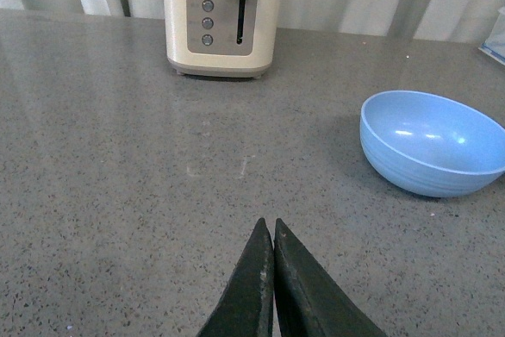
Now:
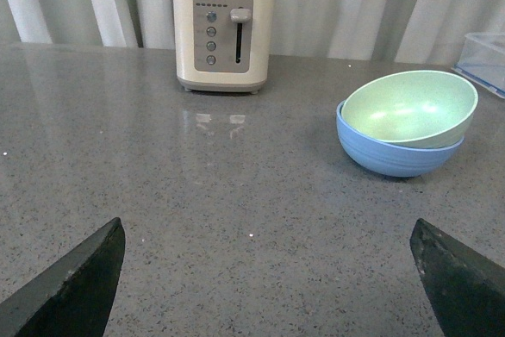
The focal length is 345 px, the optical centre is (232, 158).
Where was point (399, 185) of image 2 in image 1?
[430, 206]
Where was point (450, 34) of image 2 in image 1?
[479, 7]
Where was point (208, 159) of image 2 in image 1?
[203, 168]
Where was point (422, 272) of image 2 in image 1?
on the gripper
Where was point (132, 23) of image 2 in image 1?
out of view
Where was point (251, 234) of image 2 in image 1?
hidden
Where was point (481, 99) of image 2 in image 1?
out of view
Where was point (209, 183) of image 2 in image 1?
[205, 203]
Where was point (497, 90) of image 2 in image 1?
out of view
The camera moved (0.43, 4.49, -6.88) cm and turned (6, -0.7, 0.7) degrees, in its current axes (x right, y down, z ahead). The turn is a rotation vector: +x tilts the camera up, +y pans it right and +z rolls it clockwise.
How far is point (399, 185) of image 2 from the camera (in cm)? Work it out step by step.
Match in image 1: (430, 206)
Lens distortion: small
Corrected for the turn = (430, 206) rotated by (-6, 0.7, -0.7) degrees = (441, 241)
Disparity in y = 241 − 185 = 56 px
Pixels from centre = 241 − 158 = 83 px
Depth = (focal length × move down − pixels from centre × move ahead) ÷ disparity = (345 × 4.49 − 83 × (-6.88)) ÷ 56 = (1549.05 − (-571.04)) ÷ 56 = 2120.09 ÷ 56 = 37.9 cm
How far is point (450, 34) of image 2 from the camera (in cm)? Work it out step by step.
Match in image 1: (479, 7)
Lens distortion: small
Corrected for the turn = (479, 7) rotated by (-6, 0.7, -0.7) degrees = (474, 44)
Disparity in x = 474 − 450 = 24 px
Pixels from centre = 474 − 232 = 242 px
Depth = (focal length × move right − pixels from centre × move ahead) ÷ disparity = (345 × 0.43 − 242 × (-6.88)) ÷ 24 = (148.35 − (-1664.96)) ÷ 24 = 1813.31 ÷ 24 = 75.6 cm
